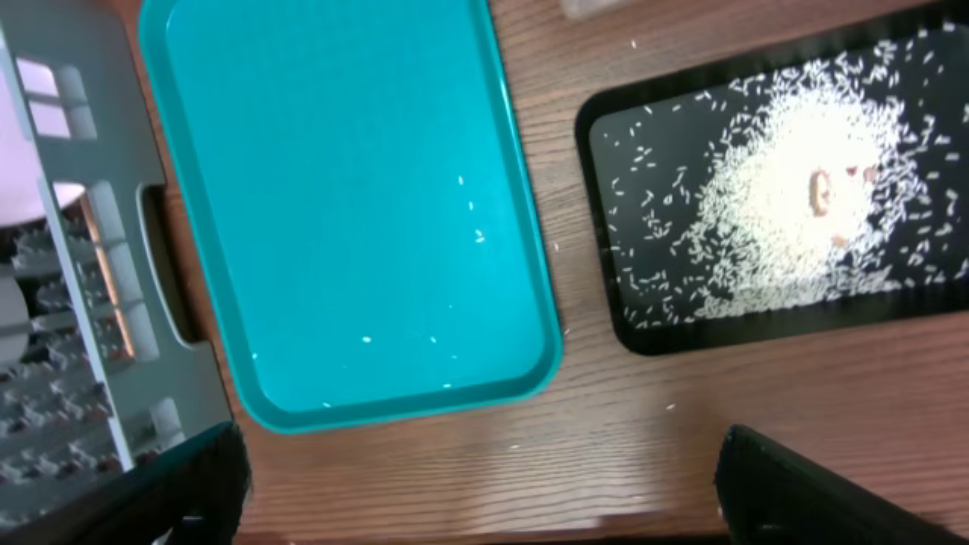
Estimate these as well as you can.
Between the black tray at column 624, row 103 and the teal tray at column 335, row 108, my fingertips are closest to the black tray.
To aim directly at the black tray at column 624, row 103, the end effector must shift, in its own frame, up.
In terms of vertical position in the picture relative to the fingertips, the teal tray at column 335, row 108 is further up.
